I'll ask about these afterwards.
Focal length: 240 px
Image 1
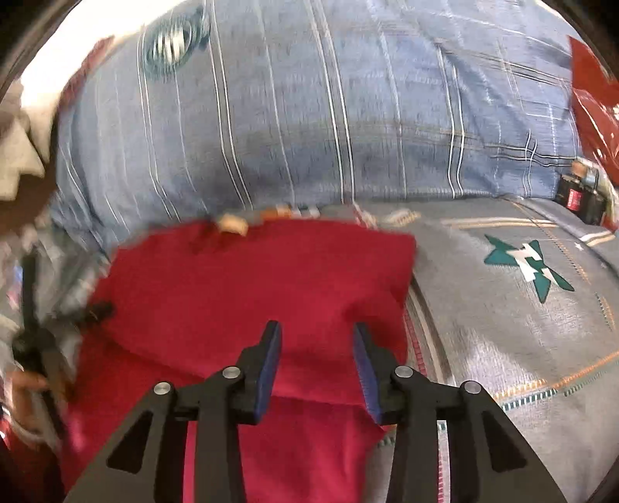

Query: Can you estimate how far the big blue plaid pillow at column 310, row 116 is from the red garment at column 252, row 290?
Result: approximately 231 mm
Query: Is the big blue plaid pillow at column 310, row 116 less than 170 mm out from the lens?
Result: no
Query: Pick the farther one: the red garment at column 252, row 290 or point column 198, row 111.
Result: point column 198, row 111
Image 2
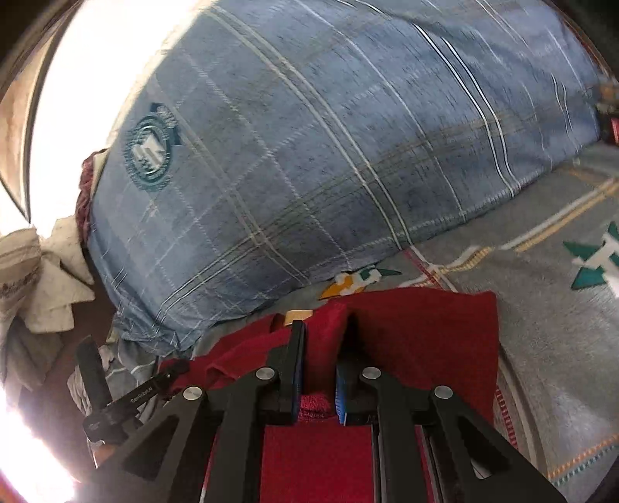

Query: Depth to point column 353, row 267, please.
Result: approximately 304 mm
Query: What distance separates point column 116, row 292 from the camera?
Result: approximately 475 mm
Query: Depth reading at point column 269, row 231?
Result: approximately 302 mm
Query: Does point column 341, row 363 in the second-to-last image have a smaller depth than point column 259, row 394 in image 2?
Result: no
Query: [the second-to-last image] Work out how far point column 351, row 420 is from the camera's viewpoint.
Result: approximately 110 mm
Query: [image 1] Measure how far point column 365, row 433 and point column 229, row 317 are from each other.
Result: approximately 119 mm
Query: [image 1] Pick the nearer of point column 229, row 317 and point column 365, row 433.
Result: point column 365, row 433
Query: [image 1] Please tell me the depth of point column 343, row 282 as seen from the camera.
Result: approximately 155 mm
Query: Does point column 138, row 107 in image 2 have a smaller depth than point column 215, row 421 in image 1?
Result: no
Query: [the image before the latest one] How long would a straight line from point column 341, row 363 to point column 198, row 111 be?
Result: approximately 368 mm
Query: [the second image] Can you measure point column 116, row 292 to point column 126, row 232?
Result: approximately 213 mm
